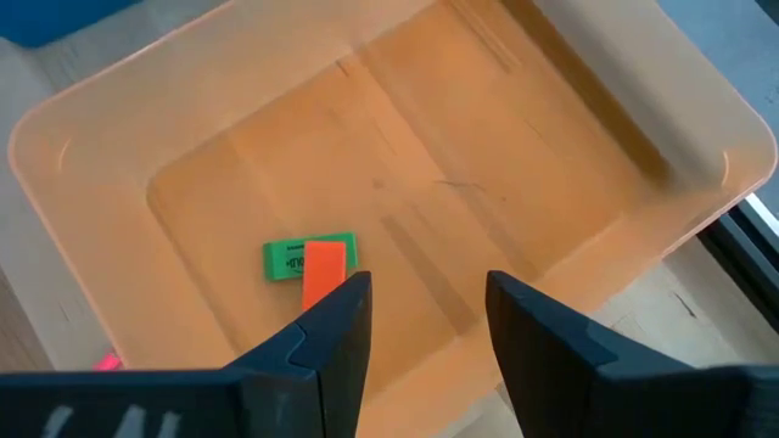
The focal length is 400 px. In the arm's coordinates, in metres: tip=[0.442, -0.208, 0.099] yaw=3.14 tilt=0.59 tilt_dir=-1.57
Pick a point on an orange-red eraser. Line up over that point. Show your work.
Orange-red eraser: at (324, 274)
Where the gripper would land: (417, 299)
Gap right in the image: about -0.047 m
Gap up in the image: about 0.011 m
Image right, in the arm's axes = (cos(yaw), sin(yaw)) = (cos(3.14), sin(3.14)) = (-1.000, 0.002)
Image up, in the arm's axes = (-sin(yaw), cos(yaw)) = (-0.002, -1.000)
Move = gap right * image right + gap up * image up = -0.047 * (-1.000, 0.002) + 0.011 * (-0.002, -1.000) = (0.047, -0.011) m
Target = tip + move = (0.442, -0.208) + (0.047, -0.011) = (0.489, -0.219) m
Distance to move = sqrt(0.047^2 + (-0.011)^2) = 0.048 m
Lined up already (within 0.02 m)? 0.048 >= 0.02, so no
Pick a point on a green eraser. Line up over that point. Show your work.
Green eraser: at (286, 258)
Where the gripper would land: (417, 299)
Gap right in the image: about -0.068 m
Gap up in the image: about 0.020 m
Image right, in the arm's axes = (cos(yaw), sin(yaw)) = (cos(3.14), sin(3.14)) = (-1.000, 0.002)
Image up, in the arm's axes = (-sin(yaw), cos(yaw)) = (-0.002, -1.000)
Move = gap right * image right + gap up * image up = -0.068 * (-1.000, 0.002) + 0.020 * (-0.002, -1.000) = (0.068, -0.020) m
Target = tip + move = (0.442, -0.208) + (0.068, -0.020) = (0.510, -0.228) m
Distance to move = sqrt(0.068^2 + (-0.020)^2) = 0.071 m
Lined up already (within 0.02 m)? 0.071 >= 0.02, so no
